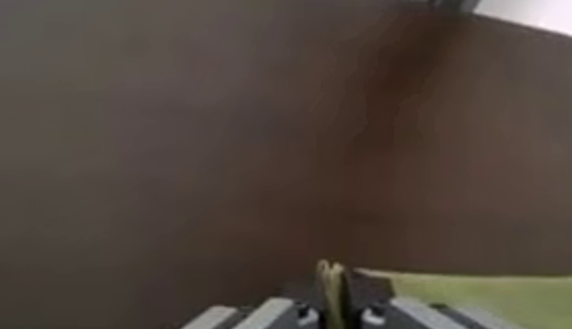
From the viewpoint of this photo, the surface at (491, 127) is 0.360 m away.
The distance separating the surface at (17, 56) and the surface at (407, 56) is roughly 0.211 m.
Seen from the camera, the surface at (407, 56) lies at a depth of 0.383 m.
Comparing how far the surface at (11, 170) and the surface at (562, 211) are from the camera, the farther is the surface at (562, 211).
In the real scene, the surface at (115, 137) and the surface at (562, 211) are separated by 0.216 m, point to point.
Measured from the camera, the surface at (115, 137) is 0.258 m away.
